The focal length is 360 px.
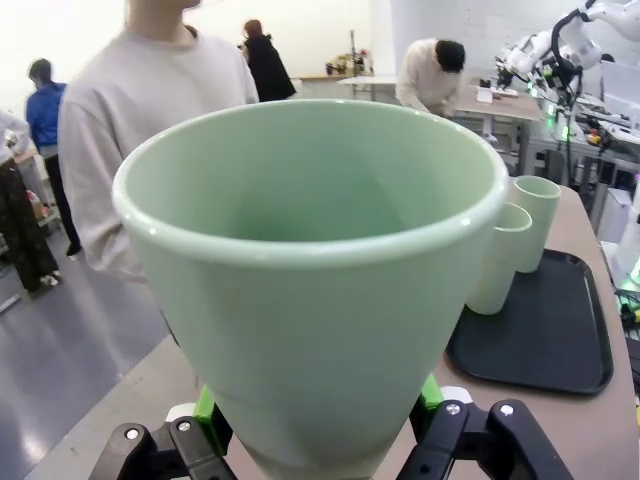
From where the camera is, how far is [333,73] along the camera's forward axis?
4.30 meters

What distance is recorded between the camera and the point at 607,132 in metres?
1.75

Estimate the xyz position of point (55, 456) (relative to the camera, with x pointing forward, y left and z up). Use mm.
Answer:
(1082, 1162, -936)

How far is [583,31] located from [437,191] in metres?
1.16

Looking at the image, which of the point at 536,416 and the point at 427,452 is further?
the point at 536,416

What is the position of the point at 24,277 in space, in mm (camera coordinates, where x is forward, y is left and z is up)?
(2034, 2173, -250)

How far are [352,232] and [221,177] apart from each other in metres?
0.04

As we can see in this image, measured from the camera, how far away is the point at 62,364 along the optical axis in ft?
5.15

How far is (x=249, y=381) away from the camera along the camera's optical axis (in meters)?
0.06

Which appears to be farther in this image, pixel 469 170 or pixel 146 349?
pixel 146 349

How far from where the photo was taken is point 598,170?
1.86 meters

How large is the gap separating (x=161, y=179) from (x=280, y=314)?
49 millimetres

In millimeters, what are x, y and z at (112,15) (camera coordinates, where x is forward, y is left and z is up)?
(3390, 2612, 2871)

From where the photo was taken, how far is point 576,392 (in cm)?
35.7

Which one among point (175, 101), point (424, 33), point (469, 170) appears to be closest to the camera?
point (469, 170)

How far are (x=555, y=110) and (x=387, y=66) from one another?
6.744 feet

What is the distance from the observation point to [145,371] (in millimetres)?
1550

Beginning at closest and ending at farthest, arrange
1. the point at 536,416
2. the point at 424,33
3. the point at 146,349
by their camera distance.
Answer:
the point at 536,416
the point at 146,349
the point at 424,33

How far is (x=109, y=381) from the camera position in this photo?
4.899ft

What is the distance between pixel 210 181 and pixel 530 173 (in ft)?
7.90

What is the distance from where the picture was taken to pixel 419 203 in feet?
0.32

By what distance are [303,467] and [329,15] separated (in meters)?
4.92
